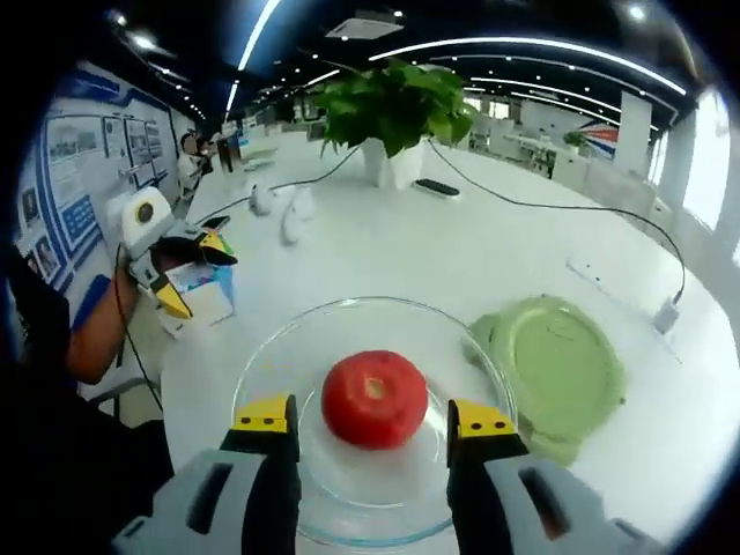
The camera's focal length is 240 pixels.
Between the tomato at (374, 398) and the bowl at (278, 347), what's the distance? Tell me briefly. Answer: As the crow flies, the tomato at (374, 398) to the bowl at (278, 347) is 13.7 centimetres.
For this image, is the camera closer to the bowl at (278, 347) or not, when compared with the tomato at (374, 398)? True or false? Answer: false
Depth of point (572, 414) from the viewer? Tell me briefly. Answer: From the lens, point (572, 414) is about 14.5 centimetres away.
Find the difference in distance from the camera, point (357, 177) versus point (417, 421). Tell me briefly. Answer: In this image, point (357, 177) is behind point (417, 421) by roughly 51.4 centimetres.
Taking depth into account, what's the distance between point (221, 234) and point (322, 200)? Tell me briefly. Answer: The vector from point (221, 234) to point (322, 200) has a length of 23.7 centimetres.
